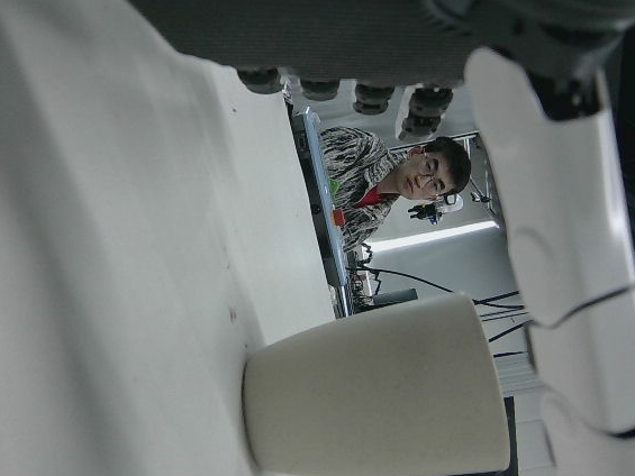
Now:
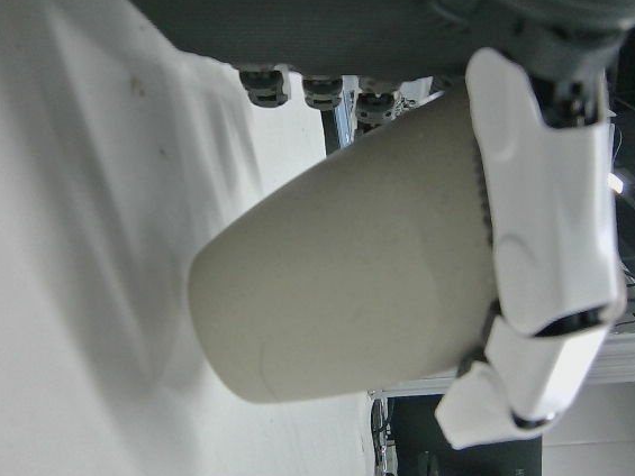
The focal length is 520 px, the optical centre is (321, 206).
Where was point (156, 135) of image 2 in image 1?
[242, 335]
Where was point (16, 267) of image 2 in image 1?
out of view
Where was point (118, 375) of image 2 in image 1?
out of view
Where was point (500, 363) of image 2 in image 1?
out of view
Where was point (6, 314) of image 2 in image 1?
out of view
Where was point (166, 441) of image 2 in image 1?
out of view
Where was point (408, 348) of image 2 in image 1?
out of view
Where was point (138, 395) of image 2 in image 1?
out of view
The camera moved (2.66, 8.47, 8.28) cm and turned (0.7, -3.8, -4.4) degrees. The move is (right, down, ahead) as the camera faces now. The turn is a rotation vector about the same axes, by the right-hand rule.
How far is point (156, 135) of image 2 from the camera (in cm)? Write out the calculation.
In image 1: (242, 335)
Lens distortion: small
Without the rotation = (242, 335) rotated by (-0.7, 3.8, 4.4) degrees = (267, 336)
Disparity in y = 336 − 135 = 201 px
Pixels from centre = 336 − 206 = 130 px
Depth = (focal length × move down − pixels from centre × move ahead) / disparity = (520 × 8.47 − 130 × 8.28) / 201 = (4404.4 − 1076.4) / 201 = 3328 / 201 = 16.6 cm
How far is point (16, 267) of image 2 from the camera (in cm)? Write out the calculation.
In image 1: out of view, so can't triangulate
Depth by eye ≈ 9.9 cm
